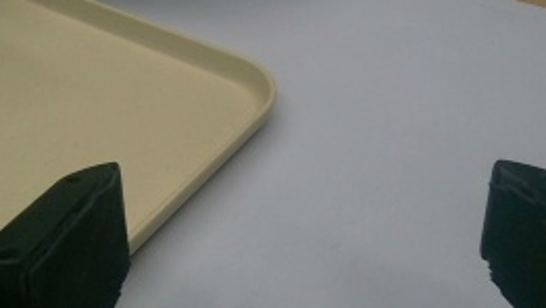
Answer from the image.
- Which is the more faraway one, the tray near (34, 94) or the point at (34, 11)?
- the point at (34, 11)
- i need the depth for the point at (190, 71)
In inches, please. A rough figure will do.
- 10 inches
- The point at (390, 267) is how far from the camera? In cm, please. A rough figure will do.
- 17 centimeters
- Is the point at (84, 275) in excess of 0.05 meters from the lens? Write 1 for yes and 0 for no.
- 1
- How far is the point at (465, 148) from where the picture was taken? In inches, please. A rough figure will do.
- 9 inches
